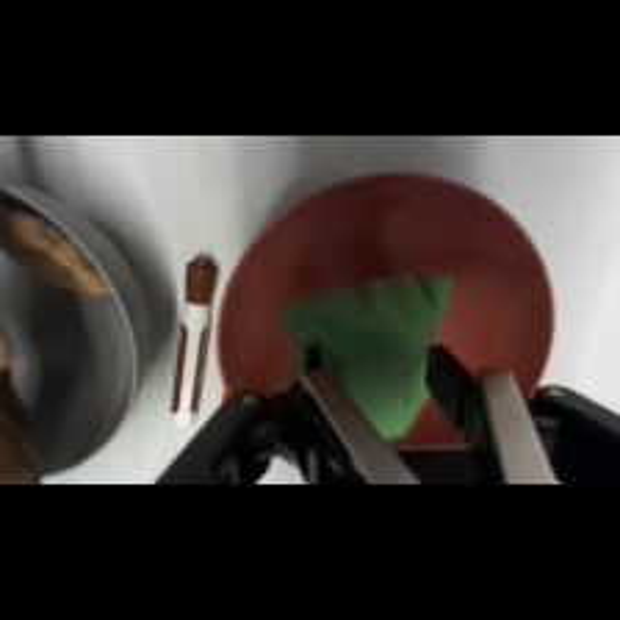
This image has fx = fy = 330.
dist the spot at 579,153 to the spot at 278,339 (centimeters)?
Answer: About 21.4 cm.
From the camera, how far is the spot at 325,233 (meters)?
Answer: I'd estimate 0.199 m.
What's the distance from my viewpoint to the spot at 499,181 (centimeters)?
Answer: Its depth is about 20.4 cm.
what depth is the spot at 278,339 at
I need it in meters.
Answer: I'd say 0.217 m.
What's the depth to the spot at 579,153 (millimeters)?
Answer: Looks like 199 mm.
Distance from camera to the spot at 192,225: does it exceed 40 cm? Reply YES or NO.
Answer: NO
